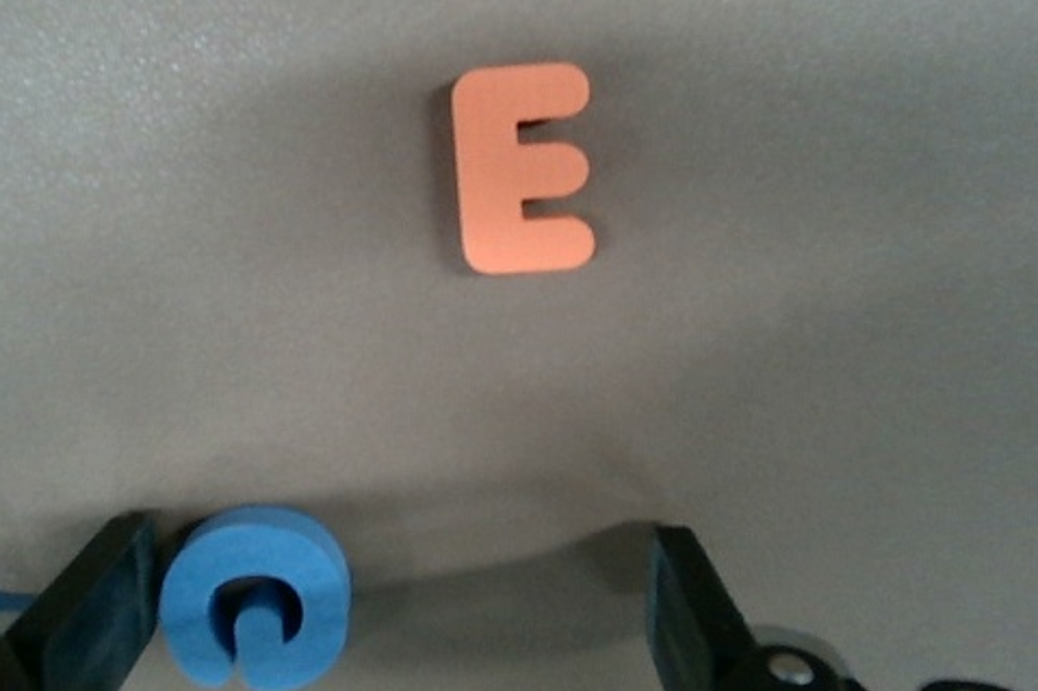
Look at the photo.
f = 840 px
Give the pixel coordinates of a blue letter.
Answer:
(x=258, y=598)
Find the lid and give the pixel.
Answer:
not found
